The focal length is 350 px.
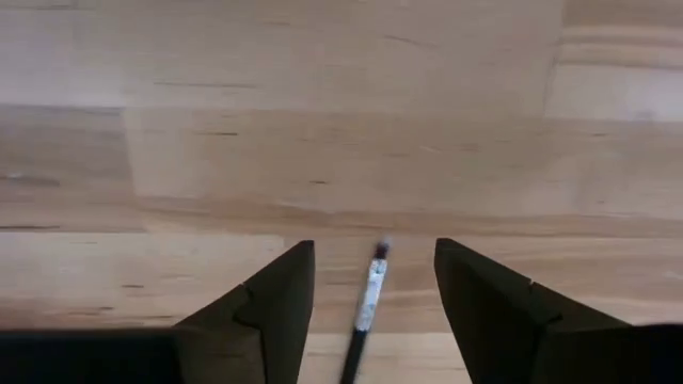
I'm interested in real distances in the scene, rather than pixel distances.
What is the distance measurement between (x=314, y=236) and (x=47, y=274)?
0.104 metres

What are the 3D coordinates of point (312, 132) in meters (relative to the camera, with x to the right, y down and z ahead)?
(-0.012, -0.020, 0.117)

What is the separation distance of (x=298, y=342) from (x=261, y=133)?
0.068 metres

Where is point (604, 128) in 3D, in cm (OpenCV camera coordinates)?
(9.0, -2.2, 12.0)

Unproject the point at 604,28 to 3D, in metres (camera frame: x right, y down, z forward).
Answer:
(0.082, -0.053, 0.110)

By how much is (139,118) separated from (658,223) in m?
0.196

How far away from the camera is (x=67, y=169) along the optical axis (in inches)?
4.66

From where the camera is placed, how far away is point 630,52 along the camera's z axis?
0.112 meters

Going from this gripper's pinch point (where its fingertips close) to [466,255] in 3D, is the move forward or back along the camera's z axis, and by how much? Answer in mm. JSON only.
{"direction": "back", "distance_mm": 19}

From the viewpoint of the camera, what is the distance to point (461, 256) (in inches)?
3.53

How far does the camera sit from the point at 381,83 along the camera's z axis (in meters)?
0.113

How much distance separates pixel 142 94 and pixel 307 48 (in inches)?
2.20

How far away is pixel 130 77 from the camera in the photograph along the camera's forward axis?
10.9 cm

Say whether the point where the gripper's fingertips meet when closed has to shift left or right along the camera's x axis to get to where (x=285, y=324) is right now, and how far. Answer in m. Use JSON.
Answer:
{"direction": "left", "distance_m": 0.024}

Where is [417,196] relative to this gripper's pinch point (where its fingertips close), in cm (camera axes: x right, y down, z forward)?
(1.5, -1.7, 1.7)

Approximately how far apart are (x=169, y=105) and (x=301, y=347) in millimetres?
87

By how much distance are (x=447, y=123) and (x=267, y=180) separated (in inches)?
2.59

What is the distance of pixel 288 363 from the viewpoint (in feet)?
0.245

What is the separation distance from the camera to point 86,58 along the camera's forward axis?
107 mm

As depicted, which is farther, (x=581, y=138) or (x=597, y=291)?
(x=597, y=291)

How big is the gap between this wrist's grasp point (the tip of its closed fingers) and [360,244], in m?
0.024

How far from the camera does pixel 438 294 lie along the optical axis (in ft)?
0.461

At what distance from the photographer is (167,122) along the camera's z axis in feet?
0.375
